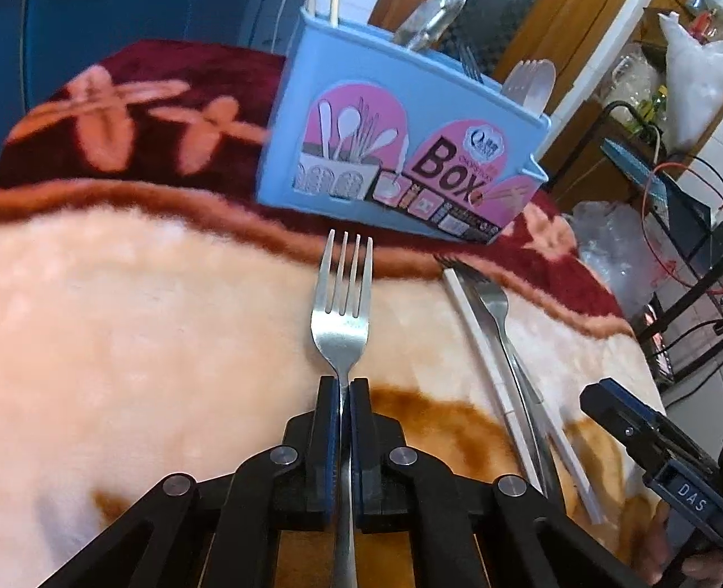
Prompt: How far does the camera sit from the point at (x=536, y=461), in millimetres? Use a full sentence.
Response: Measured from the camera, the point at (x=536, y=461) is 145 millimetres away.

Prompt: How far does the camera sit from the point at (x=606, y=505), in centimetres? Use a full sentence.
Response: Looking through the camera, the point at (x=606, y=505) is about 14.6 centimetres away.

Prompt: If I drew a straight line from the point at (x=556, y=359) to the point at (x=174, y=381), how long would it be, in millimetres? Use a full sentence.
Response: The distance separating the point at (x=556, y=359) and the point at (x=174, y=381) is roughly 220 millimetres.

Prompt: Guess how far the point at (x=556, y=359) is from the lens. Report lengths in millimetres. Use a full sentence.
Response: The point at (x=556, y=359) sits 204 millimetres from the camera.

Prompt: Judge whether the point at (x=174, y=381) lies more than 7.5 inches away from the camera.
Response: no

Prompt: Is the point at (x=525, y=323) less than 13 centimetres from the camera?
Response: no

